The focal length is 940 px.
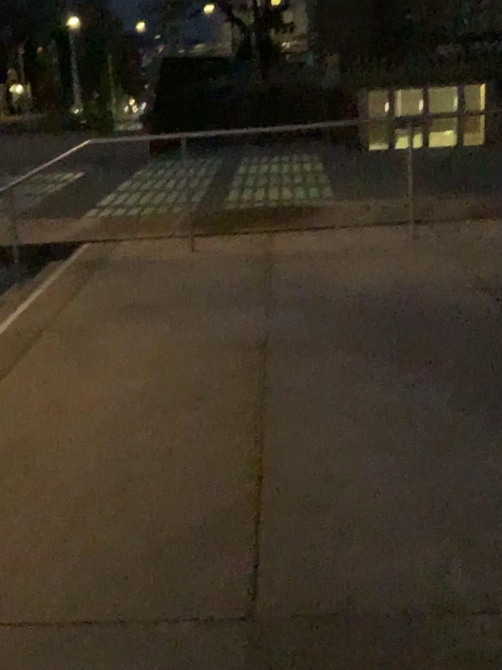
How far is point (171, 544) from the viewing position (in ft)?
10.5

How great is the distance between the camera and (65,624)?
109 inches

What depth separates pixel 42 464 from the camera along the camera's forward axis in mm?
3866

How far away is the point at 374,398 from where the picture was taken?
14.4 ft

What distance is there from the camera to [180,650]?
2.63 metres

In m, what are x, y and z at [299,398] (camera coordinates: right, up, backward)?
(0.22, -0.29, -4.43)

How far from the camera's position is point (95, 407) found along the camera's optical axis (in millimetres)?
4447

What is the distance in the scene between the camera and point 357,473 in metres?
3.64

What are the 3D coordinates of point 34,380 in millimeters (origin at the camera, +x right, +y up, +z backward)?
(-1126, -238, -4879)

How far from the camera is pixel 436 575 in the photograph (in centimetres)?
292

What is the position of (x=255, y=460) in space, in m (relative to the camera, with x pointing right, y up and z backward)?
(0.02, -0.50, -3.81)

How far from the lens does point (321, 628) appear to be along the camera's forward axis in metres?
2.69
